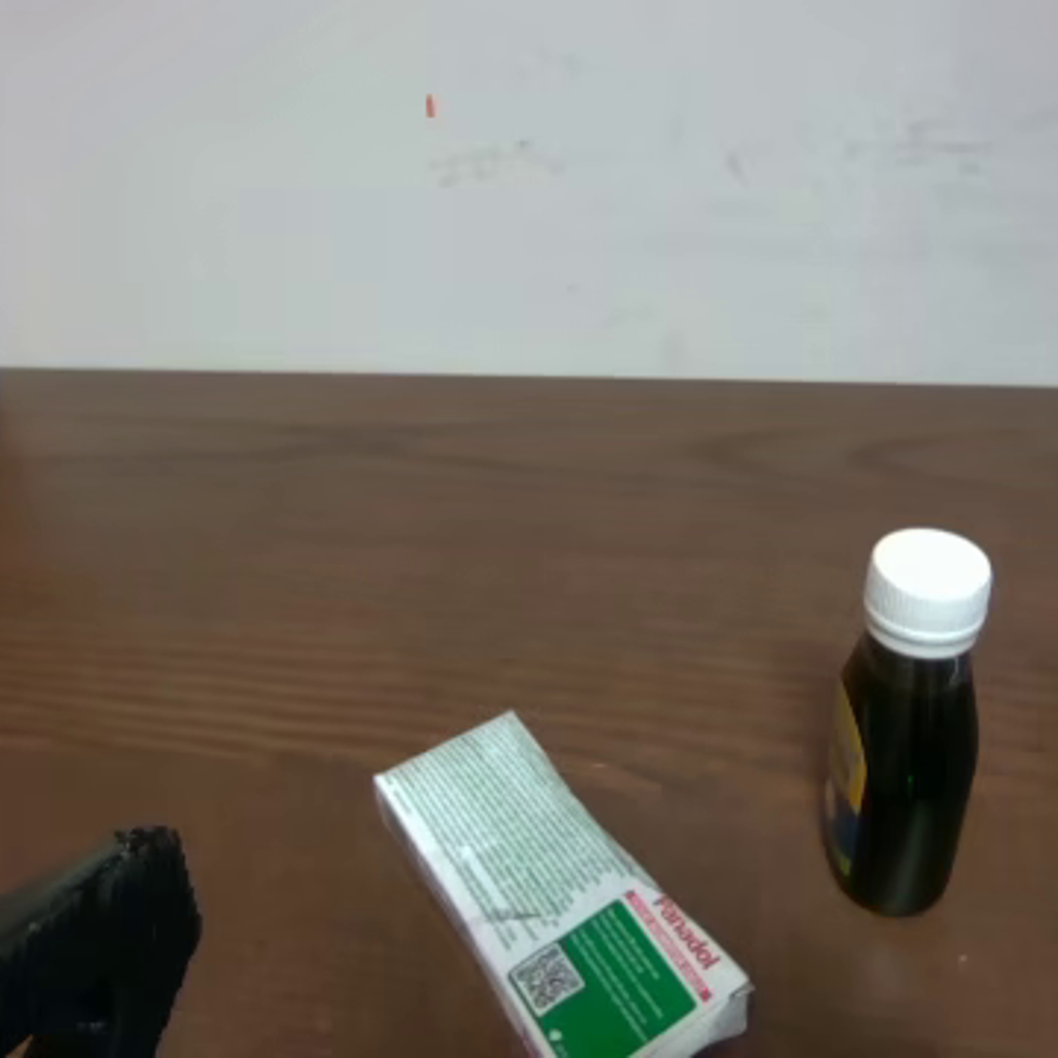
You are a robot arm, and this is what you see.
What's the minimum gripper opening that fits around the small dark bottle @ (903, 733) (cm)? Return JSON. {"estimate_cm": 3.7}
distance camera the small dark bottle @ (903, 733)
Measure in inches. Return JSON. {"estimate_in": 9.6}
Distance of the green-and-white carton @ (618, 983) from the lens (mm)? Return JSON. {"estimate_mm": 229}
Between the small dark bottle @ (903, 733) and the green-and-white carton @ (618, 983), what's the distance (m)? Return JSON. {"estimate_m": 0.093}
